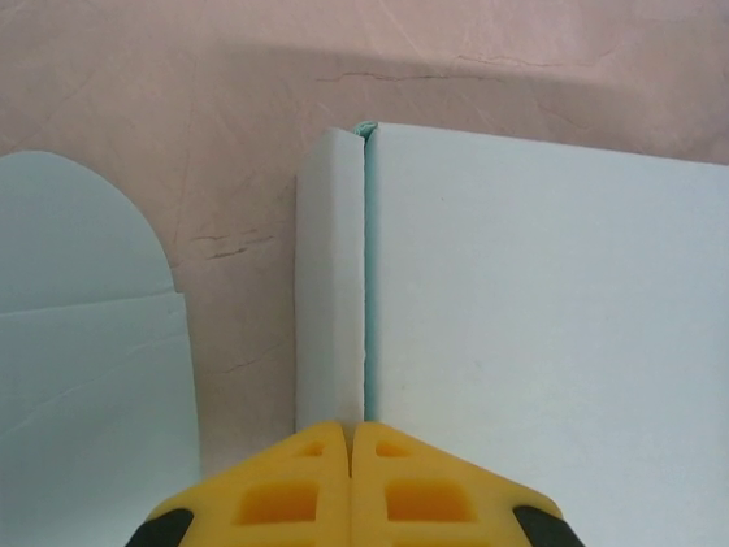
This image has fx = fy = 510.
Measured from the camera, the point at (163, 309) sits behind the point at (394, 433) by 1.1in.
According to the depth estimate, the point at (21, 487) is 3.8in from the camera.
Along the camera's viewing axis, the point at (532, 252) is 5.1in out.
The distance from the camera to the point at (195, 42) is 4.7in.
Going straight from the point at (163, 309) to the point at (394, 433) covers 2.4in.
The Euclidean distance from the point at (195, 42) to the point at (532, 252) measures 3.8in.
